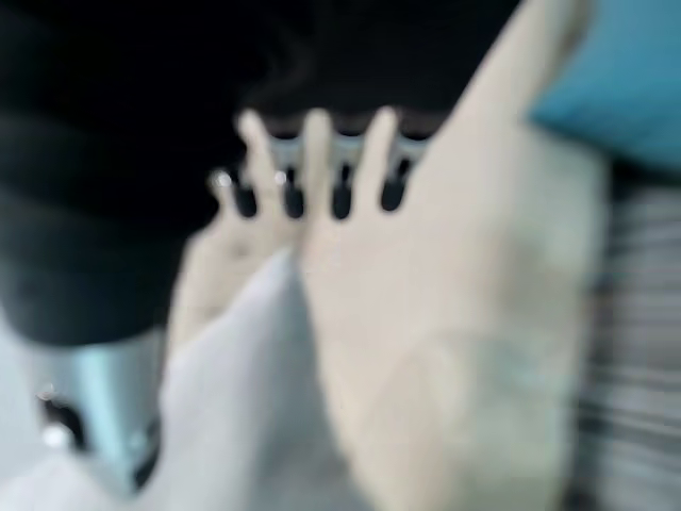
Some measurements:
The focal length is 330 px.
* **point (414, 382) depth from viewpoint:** 18.6 centimetres
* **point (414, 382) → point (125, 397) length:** 14.7 centimetres
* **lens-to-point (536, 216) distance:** 19.1 centimetres
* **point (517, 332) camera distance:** 17.4 centimetres
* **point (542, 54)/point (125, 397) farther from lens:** point (542, 54)
